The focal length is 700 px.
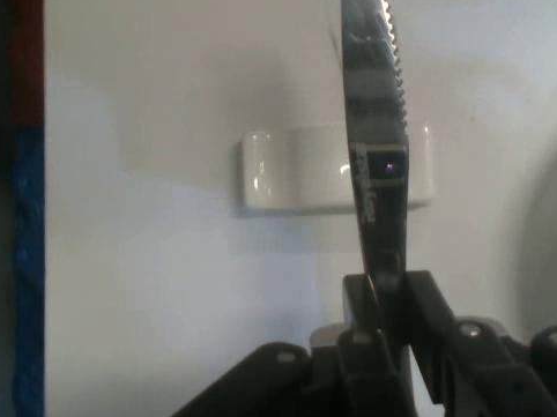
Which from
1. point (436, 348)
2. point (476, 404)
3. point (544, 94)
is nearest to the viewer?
point (476, 404)

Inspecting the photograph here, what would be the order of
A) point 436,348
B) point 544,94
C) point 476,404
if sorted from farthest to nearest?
1. point 544,94
2. point 436,348
3. point 476,404

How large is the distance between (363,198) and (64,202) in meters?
0.162

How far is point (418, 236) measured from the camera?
278mm

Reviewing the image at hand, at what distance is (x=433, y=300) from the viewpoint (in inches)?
6.32

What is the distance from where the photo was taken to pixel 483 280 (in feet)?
0.903

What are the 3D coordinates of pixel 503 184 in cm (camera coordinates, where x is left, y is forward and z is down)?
(-8.7, 27.5, -1.0)

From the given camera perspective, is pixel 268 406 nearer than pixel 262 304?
Yes

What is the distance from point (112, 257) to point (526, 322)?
0.549 ft

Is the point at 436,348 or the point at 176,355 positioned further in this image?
the point at 176,355

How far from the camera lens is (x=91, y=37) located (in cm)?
29.5

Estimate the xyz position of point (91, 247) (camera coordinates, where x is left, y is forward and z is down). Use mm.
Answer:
(78, 293, 17)

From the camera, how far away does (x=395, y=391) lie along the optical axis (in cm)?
11.1

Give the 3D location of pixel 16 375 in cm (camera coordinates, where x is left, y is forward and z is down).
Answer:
(19.5, 52.4, 12.5)

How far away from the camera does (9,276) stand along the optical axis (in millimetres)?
530

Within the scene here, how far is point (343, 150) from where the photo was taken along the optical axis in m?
0.270

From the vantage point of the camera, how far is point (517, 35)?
10.85 inches

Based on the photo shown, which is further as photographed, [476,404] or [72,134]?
[72,134]

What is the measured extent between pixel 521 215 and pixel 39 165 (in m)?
0.357

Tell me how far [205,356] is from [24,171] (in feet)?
0.953

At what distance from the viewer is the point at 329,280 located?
0.282m

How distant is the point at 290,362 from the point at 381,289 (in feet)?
0.186

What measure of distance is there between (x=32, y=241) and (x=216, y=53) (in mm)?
285
